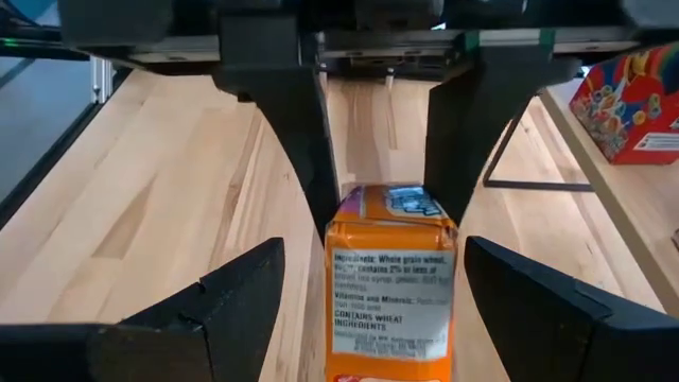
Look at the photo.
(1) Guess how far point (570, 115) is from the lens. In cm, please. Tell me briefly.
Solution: 27.7cm from the camera.
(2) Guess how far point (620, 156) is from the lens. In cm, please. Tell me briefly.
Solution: 23.4cm from the camera.
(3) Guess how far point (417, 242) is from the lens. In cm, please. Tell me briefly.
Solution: 9.8cm from the camera.
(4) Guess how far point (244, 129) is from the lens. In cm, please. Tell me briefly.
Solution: 47.1cm from the camera.
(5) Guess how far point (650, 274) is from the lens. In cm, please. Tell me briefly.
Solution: 19.3cm from the camera.
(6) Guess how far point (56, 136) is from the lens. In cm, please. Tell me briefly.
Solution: 44.2cm from the camera.
